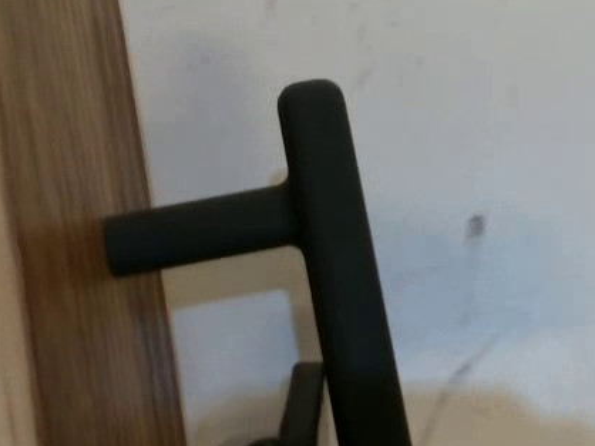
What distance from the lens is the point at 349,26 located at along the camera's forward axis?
0.26 meters

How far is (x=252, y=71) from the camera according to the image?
0.26 m

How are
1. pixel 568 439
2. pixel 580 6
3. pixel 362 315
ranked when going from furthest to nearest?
pixel 580 6
pixel 568 439
pixel 362 315

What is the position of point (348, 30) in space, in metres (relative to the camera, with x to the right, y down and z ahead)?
(0.015, -0.058, 0.262)

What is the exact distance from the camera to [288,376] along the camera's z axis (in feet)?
0.81

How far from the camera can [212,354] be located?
0.25 metres

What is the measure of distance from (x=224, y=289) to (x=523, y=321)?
8.7cm

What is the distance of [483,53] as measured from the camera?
25.7cm

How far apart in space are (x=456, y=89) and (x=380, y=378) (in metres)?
0.11

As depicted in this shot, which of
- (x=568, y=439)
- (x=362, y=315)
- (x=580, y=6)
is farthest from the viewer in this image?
(x=580, y=6)

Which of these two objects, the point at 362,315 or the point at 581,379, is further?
the point at 581,379

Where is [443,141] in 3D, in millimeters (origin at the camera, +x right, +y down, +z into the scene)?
(43, -24, 254)

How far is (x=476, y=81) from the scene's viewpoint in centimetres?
25.6

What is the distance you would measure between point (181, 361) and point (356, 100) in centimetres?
9.2

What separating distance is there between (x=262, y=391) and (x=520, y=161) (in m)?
0.10

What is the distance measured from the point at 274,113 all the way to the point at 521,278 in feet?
0.29

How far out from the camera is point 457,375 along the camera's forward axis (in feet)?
0.80

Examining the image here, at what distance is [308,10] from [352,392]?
13.5cm

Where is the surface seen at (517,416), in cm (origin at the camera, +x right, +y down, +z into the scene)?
(6.2, 5.5, 23.9)

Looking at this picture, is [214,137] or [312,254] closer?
[312,254]

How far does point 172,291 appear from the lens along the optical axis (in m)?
0.25

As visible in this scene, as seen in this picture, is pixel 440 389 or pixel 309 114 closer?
pixel 309 114

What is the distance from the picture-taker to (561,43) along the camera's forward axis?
0.26m
